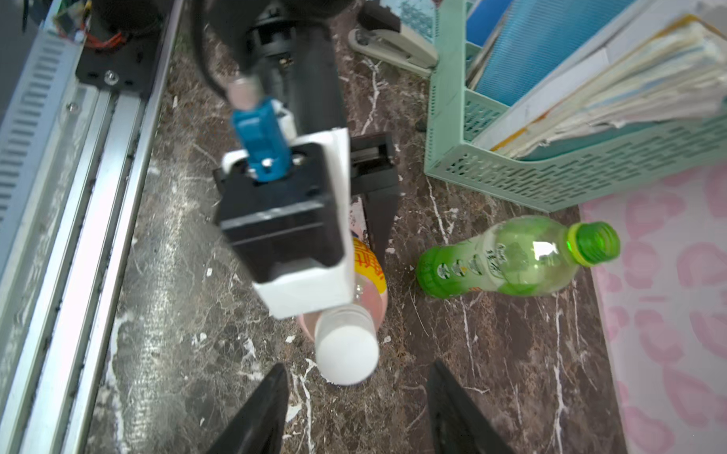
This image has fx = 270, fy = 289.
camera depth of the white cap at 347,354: 0.119 m
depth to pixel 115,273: 0.273 m
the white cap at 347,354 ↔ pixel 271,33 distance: 0.147 m
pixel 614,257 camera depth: 0.190 m
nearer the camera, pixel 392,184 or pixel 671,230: pixel 392,184
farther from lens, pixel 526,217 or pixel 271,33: pixel 526,217
